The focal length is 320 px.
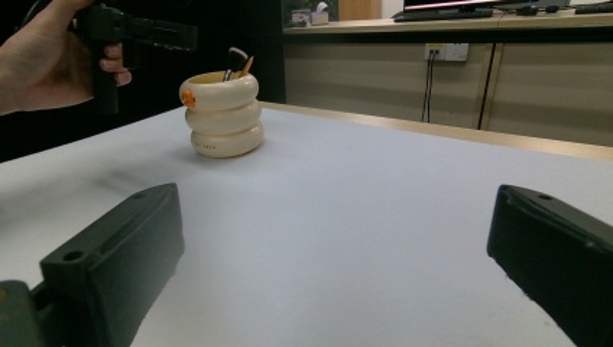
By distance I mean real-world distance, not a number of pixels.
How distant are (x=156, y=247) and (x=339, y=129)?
16.91 inches

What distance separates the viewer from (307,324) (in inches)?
7.58

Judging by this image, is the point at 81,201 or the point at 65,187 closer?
the point at 81,201

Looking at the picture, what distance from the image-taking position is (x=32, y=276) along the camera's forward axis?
24.6 cm

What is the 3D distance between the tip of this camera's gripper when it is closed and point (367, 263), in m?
0.141

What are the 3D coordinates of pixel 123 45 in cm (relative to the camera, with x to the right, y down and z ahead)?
(-19.8, -13.8, 33.8)

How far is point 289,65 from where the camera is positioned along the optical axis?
6.019ft

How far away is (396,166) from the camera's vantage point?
36.5 cm

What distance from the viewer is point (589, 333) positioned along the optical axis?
0.062m

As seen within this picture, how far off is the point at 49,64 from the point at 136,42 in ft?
0.278

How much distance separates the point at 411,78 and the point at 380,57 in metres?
0.182

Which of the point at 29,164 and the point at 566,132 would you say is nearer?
the point at 29,164

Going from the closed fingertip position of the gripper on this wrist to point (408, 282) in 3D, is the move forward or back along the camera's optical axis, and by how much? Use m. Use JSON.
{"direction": "forward", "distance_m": 0.102}

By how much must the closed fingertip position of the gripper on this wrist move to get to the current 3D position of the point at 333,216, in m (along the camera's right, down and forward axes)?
(0.016, 0.033, 0.176)

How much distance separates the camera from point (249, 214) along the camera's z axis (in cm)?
30.0

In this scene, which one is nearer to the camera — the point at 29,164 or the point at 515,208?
the point at 515,208

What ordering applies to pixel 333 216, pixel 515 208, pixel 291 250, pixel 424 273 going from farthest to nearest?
pixel 333 216
pixel 291 250
pixel 424 273
pixel 515 208

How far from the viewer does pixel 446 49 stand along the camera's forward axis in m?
1.332

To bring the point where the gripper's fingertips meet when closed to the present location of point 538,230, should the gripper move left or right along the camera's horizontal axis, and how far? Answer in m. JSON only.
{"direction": "right", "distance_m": 0.044}

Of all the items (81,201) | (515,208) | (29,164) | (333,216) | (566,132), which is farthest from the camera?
(566,132)

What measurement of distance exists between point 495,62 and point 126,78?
139.4cm

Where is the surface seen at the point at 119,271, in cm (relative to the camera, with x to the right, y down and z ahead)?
(-3.6, 1.9, 6.1)

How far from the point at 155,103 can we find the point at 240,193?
0.943 m

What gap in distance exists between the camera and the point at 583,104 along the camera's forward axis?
119.8 centimetres

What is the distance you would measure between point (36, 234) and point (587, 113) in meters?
1.643

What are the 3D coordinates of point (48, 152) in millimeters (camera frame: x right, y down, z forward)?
(-409, -32, 495)

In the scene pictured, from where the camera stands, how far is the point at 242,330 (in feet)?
0.632
